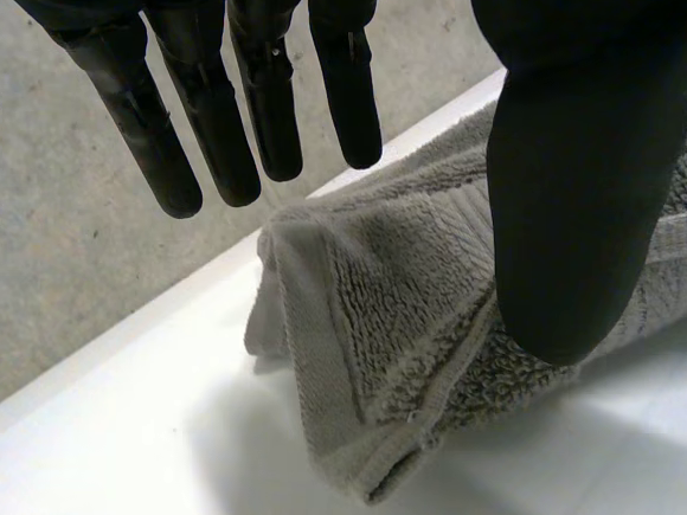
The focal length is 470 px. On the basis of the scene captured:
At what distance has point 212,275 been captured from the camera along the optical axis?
0.540 m

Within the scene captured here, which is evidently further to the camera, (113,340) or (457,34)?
(457,34)

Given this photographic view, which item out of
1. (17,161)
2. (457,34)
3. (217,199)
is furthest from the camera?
(457,34)

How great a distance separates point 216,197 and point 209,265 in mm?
89

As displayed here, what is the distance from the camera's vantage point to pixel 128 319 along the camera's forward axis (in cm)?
53.5

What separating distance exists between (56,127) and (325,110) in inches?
13.21

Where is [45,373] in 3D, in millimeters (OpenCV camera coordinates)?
(-326, 127, 502)

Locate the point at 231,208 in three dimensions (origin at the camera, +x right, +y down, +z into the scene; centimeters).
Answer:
(-14.6, -6.3, 60.6)

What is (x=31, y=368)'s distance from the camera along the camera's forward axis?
19.87 inches

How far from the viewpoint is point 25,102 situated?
1.625 feet

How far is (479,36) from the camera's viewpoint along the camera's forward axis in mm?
800

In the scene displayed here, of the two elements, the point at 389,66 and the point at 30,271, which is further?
the point at 389,66

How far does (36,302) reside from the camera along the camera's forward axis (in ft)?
1.661

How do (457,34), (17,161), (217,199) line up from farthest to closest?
1. (457,34)
2. (217,199)
3. (17,161)

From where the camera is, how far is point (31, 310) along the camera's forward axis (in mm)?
504

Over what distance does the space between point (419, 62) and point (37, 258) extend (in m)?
0.603

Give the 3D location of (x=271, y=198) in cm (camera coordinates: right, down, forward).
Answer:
(-9.7, -8.0, 63.2)

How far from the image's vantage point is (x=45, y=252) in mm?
509

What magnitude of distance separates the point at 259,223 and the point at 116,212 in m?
0.175

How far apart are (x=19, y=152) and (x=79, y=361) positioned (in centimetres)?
23.4

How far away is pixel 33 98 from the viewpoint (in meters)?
0.499

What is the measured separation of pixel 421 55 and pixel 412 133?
0.460 ft

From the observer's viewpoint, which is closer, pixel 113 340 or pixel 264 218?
pixel 113 340
